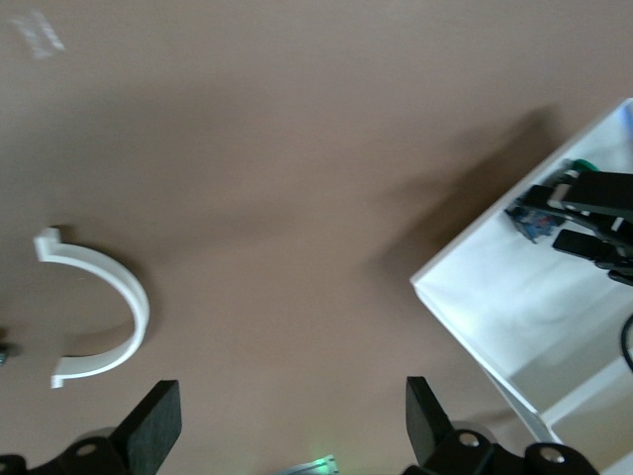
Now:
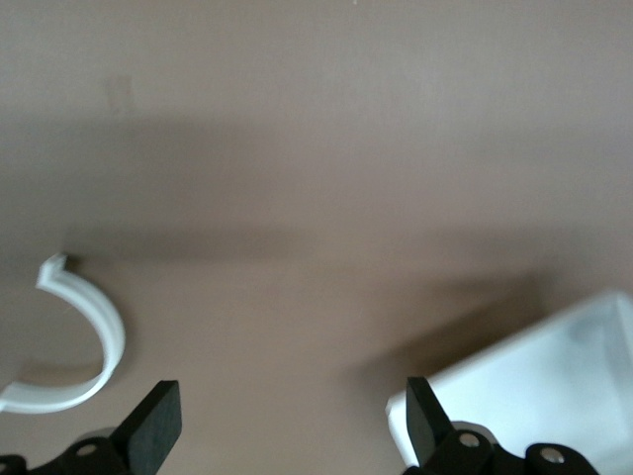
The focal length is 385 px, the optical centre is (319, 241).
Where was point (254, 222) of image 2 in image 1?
[227, 138]
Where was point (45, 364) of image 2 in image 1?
[81, 336]
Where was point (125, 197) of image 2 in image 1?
[88, 150]
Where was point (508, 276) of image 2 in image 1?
[508, 121]
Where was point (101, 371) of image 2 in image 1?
[134, 331]
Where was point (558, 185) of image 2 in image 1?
out of view
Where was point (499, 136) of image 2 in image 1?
out of view
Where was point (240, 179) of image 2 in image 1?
[197, 95]
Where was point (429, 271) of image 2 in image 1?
[423, 139]
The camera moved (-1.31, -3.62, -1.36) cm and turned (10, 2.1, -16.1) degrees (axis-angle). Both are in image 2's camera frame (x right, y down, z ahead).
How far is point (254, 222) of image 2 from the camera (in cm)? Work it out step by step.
Match in image 1: (227, 138)
Lens distortion: small
Corrected for the turn = (227, 138) rotated by (-10, -2.1, 16.1) degrees = (238, 184)
Parallax in y = 184 - 222 = -38 px
Pixels from centre = 184 - 241 = -57 px
Depth = (focal length · move down - pixels from centre · move ahead) / parallax = (385 · (-3.62) - (-57) · (-1.36)) / (-38) = (-1393.7 - 77.52) / (-38) = -1471.22 / (-38) = 38.7 cm
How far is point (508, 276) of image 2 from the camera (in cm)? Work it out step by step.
Match in image 1: (508, 121)
Lens distortion: small
Corrected for the turn = (508, 121) rotated by (-10, -2.1, 16.1) degrees = (502, 244)
Parallax in y = 244 - 276 = -32 px
Pixels from centre = 244 - 241 = 3 px
Depth = (focal length · move down - pixels from centre · move ahead) / parallax = (385 · (-3.62) - 3 · (-1.36)) / (-32) = (-1393.7 - (-4.08)) / (-32) = -1389.62 / (-32) = 43.4 cm
